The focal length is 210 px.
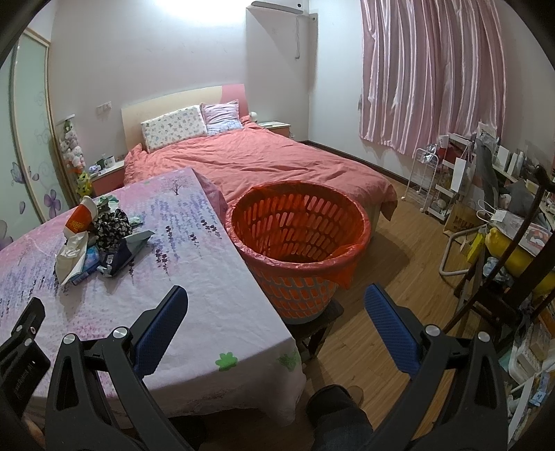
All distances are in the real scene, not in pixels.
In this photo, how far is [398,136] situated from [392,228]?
122.5cm

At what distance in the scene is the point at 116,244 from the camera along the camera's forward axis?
0.270 m

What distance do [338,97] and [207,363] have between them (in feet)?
10.397

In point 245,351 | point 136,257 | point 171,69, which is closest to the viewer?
point 245,351

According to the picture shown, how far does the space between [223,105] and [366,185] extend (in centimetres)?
194.2

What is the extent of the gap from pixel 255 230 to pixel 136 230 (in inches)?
10.93

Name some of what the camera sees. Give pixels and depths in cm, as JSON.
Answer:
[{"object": "basket", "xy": [298, 239], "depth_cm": 59.1}]

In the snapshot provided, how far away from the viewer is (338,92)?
247.9cm

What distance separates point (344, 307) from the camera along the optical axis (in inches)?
39.65

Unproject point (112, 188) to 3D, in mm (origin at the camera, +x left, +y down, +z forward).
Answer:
(1673, -374, 1679)

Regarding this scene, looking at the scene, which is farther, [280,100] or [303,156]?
[280,100]

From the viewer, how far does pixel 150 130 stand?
1.739 m

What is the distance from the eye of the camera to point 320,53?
2.356 meters

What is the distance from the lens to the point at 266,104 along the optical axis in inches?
102.56

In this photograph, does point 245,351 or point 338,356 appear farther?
point 338,356

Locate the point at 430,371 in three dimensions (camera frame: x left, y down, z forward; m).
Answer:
(-0.048, 0.045, 0.042)

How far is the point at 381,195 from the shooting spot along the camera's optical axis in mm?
1150

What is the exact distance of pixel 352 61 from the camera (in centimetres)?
206.6
